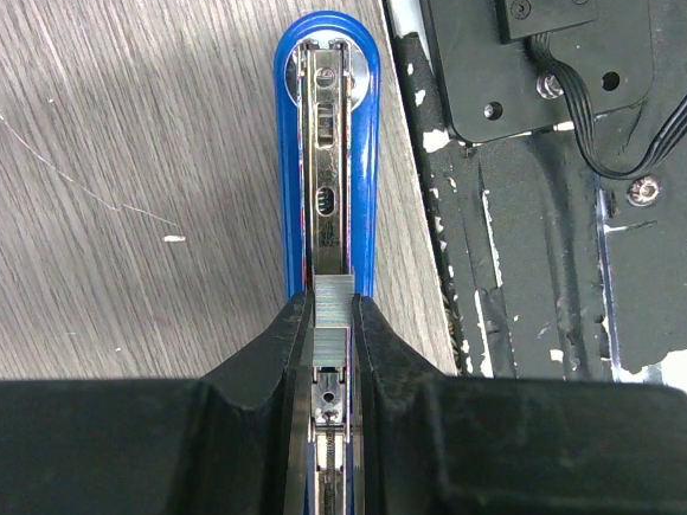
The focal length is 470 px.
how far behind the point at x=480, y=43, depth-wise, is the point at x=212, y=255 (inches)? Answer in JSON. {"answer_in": 1}
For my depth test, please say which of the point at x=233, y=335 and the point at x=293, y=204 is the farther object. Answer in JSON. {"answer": "point at x=233, y=335"}
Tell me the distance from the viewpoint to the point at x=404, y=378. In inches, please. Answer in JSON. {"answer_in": 3}
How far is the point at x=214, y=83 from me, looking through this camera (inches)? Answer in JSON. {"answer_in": 6}
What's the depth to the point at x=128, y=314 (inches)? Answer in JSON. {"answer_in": 7}
